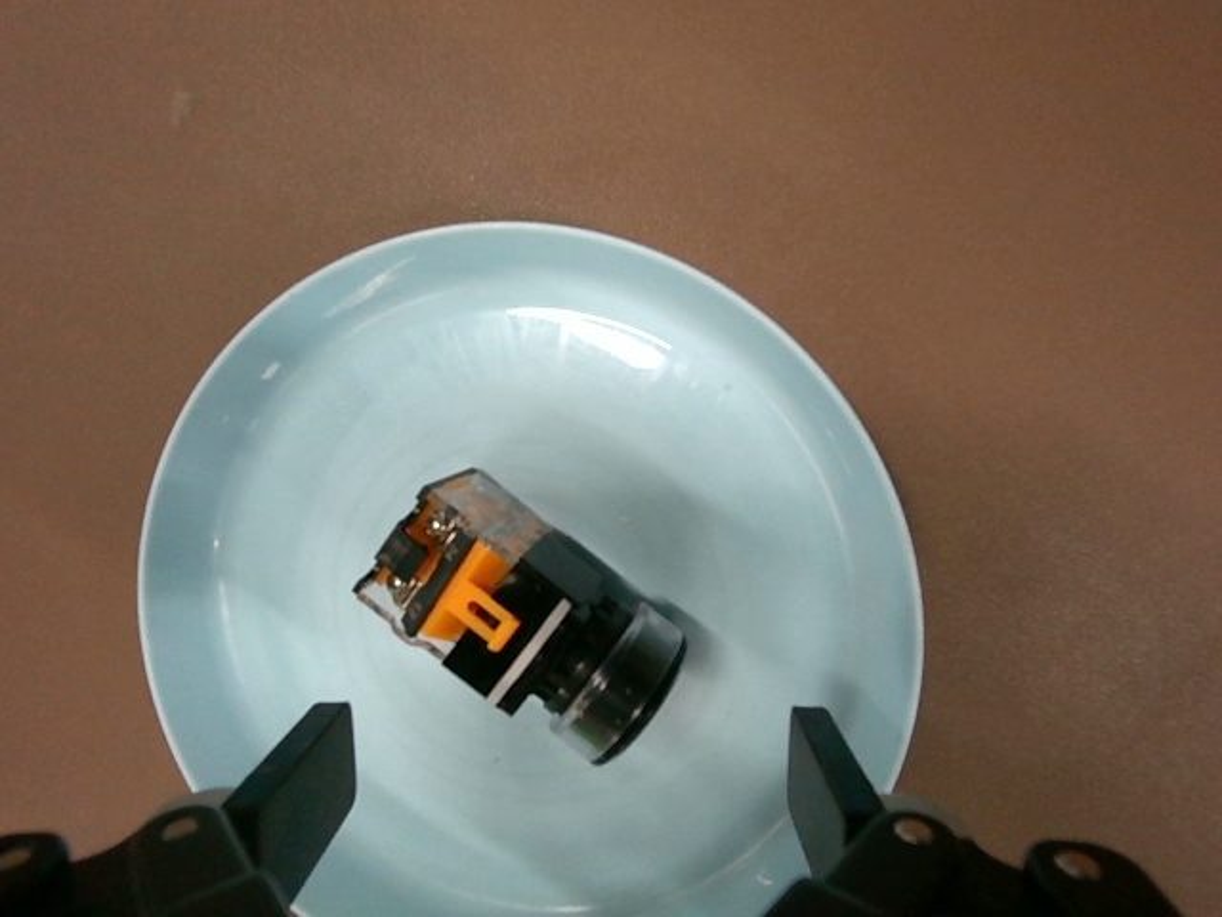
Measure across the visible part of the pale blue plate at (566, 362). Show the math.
Real size: about 18.1 cm
Opposite edges: (140, 570), (915, 570)
Size in the image = 915 - 140 = 775 px
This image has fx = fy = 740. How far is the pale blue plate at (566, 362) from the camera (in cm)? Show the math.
Depth = focal length * real size / size in the image = 740 * 18.1 / 775 = 17.3 cm
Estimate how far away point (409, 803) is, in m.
0.197
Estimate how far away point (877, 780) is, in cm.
16.3
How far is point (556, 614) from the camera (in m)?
0.147
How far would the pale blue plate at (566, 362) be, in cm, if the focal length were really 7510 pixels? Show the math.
Depth = focal length * real size / size in the image = 7510 * 18.1 / 775 = 175.4 cm
